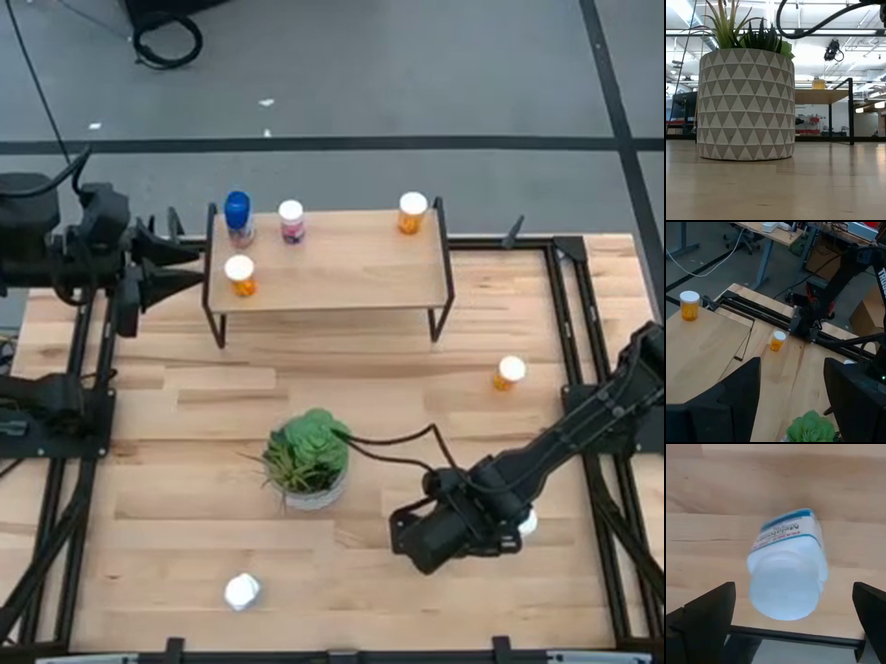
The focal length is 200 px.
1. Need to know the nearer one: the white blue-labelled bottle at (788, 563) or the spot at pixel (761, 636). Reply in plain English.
The nearer one is the white blue-labelled bottle at (788, 563).
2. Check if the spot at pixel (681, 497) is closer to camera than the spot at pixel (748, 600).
yes
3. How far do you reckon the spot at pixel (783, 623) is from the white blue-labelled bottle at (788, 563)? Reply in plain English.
Approximately 0.165 meters.
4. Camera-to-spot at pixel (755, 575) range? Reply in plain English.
About 0.104 meters.
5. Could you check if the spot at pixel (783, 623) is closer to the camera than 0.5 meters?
yes
